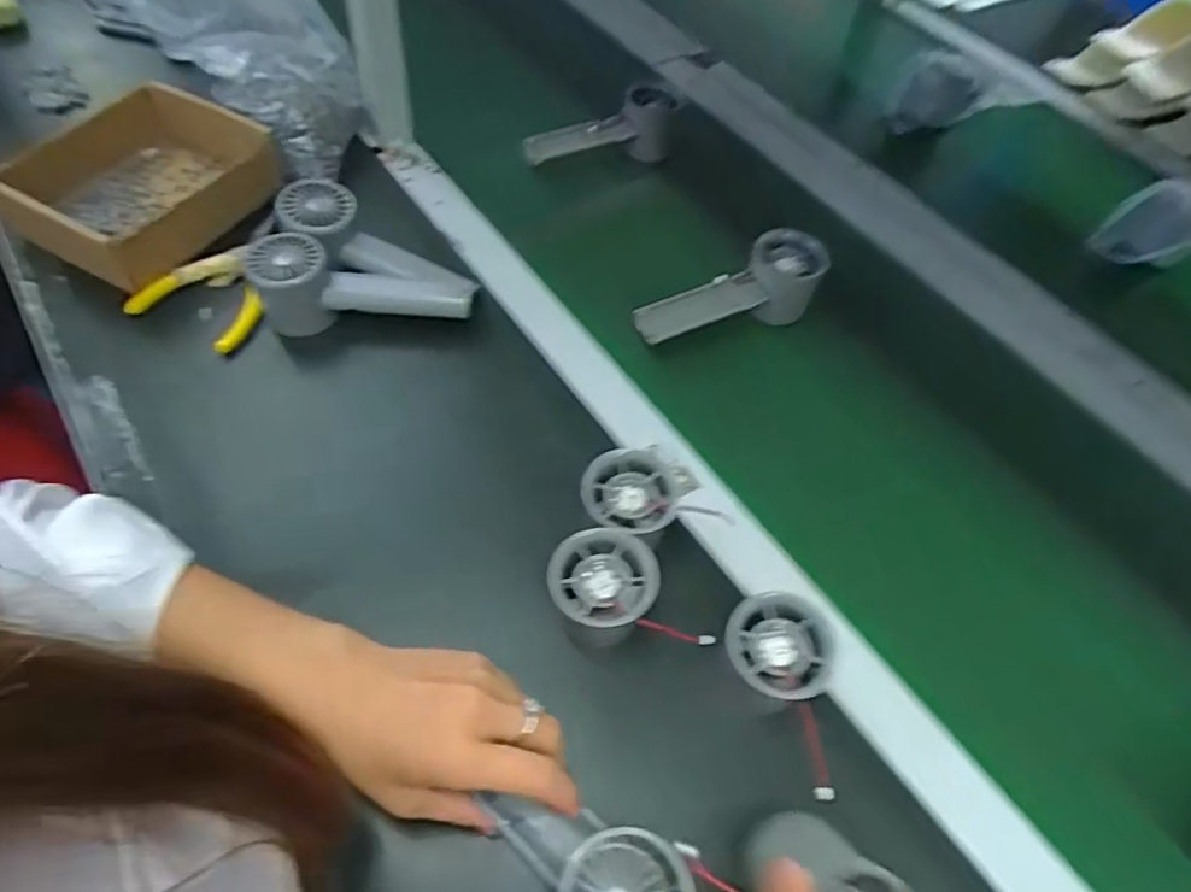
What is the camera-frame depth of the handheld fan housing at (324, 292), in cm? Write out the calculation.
Edges: (250, 284), (472, 285)
Physical span across the line of sight ≈ 16.6 cm
Span in the image = √((472 − 250)² + (285 − 284)²) = 222 px
Focal length ≈ 700 px
Depth = focal length × physical span ÷ span in the image = 700 × 16.6 ÷ 222 = 52.3 cm
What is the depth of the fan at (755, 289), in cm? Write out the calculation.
Edges: (648, 344), (820, 242)
Physical span across the line of sight ≈ 16.1 cm
Span in the image = √((820 − 648)² + (344 − 242)²) = 200 px
Depth = focal length × physical span ÷ span in the image = 700 × 16.1 ÷ 200 = 56.4 cm
